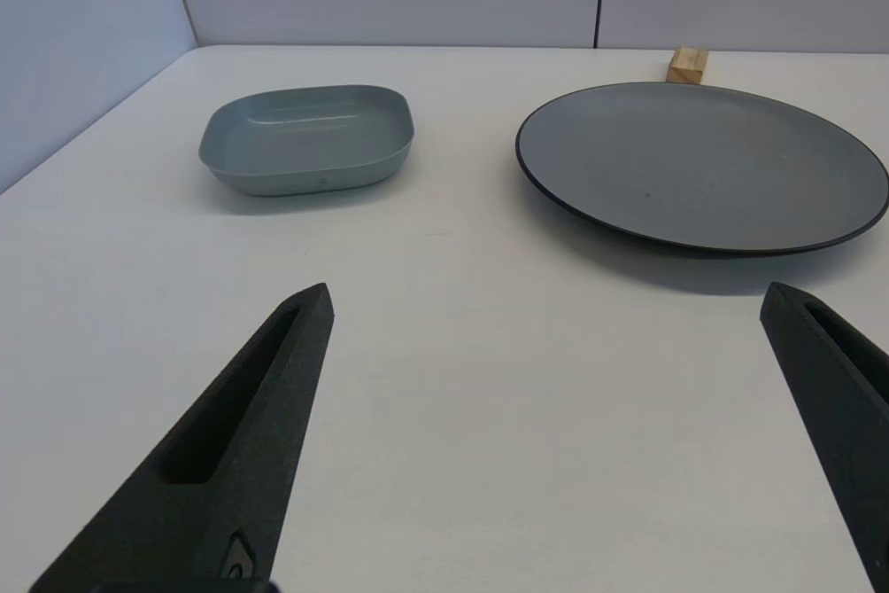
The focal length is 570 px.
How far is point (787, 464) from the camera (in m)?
0.214
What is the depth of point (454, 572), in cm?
18.4
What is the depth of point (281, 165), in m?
0.377
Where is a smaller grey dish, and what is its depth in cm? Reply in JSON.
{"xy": [296, 140], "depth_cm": 40.2}
